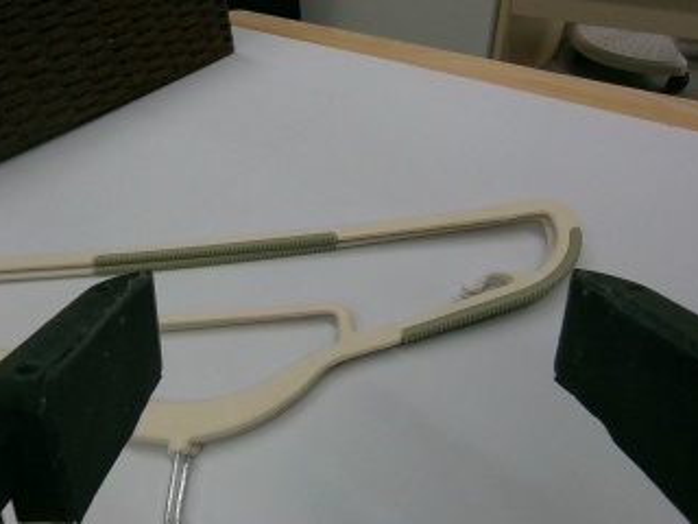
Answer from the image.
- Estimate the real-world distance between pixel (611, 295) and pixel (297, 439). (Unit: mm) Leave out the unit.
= 146
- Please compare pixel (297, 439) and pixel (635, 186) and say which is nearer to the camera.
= pixel (297, 439)
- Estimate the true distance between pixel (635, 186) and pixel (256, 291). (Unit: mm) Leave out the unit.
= 245
